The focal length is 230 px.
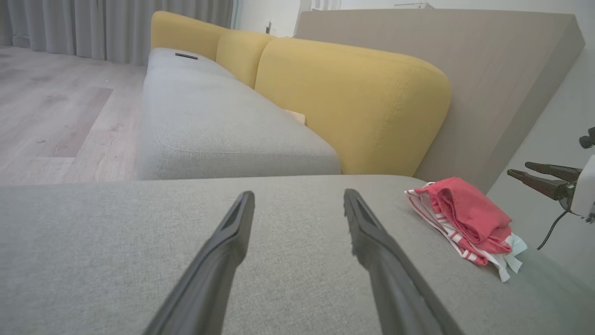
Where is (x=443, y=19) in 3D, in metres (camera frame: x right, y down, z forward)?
(0.541, -0.583, 0.808)

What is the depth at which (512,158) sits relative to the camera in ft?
2.77

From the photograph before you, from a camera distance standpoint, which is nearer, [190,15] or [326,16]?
[326,16]

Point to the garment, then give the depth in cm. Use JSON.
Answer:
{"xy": [465, 217], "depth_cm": 34.5}

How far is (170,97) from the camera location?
28.68 inches

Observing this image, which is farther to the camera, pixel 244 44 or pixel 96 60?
pixel 96 60

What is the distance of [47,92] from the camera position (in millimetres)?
1400

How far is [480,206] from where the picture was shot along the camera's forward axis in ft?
1.19

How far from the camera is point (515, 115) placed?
0.65 meters

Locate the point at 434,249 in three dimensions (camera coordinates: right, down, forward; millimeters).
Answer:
(198, 103, 323)

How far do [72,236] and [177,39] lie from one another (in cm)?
273.6

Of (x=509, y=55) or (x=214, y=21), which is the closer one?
(x=509, y=55)

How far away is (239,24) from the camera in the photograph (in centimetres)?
280.7

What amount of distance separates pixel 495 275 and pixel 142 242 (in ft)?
1.47

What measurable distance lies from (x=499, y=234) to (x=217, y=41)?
2782 millimetres

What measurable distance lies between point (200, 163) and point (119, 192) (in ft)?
0.78

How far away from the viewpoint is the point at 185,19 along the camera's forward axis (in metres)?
2.25

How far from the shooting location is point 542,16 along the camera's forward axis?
22.76 inches
